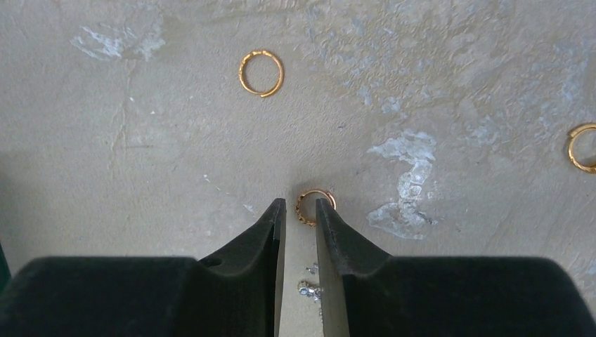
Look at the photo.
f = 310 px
**What's the distance to the surface at column 483, row 150 from the camera position? (Unit: centimetres) Answer in a sentence.**
In this image, the depth of the surface at column 483, row 150 is roughly 15.2 cm.

**distance from camera to the surface at column 107, row 38? (Unit: centimetres) Answer in a sentence.**
The depth of the surface at column 107, row 38 is 14.5 cm.

**Camera distance of the surface at column 374, row 130? (Unit: centimetres) Answer in a sentence.**
From where the picture was taken, the surface at column 374, row 130 is about 15.2 cm away.

**Compute the depth of the surface at column 313, row 127 in camera coordinates. (Unit: centimetres) Answer in a sentence.**
The surface at column 313, row 127 appears at a camera distance of 15.2 cm.

**I'd like the distance from the camera to the surface at column 351, row 144. (Unit: centimetres) Answer in a sentence.**
Relative to the camera, the surface at column 351, row 144 sits at a depth of 15.4 cm.

**The surface at column 483, row 150 to the surface at column 107, row 38, how far? (Unit: centimetres) Answer in a sentence.**
The actual distance between the surface at column 483, row 150 and the surface at column 107, row 38 is close to 19.2 cm.

**Give the depth of the surface at column 476, row 65 relative to the camera. (Unit: centimetres) Answer in a sentence.**
The surface at column 476, row 65 lies at roughly 14.2 cm from the camera.

**Report the depth value at the surface at column 357, row 133. (Unit: centimetres) Answer in a sentence.**
Judging by eye, the surface at column 357, row 133 is 15.2 cm from the camera.

